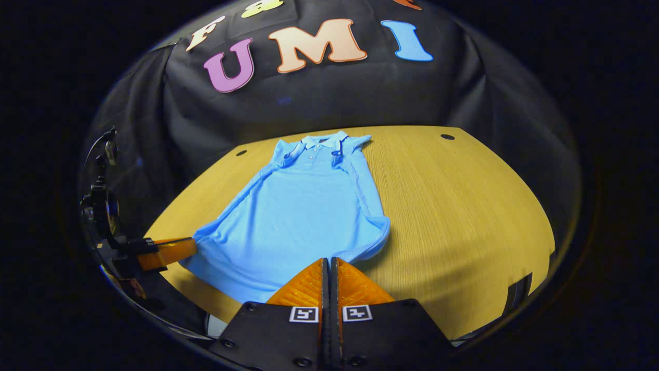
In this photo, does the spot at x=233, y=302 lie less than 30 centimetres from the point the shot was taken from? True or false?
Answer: True.
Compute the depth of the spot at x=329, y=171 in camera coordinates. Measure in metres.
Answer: Maybe 0.395 metres.
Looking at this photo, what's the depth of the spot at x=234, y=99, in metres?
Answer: I'd say 0.545 metres.
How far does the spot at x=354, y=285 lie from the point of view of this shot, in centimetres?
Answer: It's 9.3 centimetres away.
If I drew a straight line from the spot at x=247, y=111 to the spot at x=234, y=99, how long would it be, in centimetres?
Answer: Approximately 9.8 centimetres.
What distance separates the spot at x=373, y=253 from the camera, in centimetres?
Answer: The camera is 17.5 centimetres from the spot at x=373, y=253.
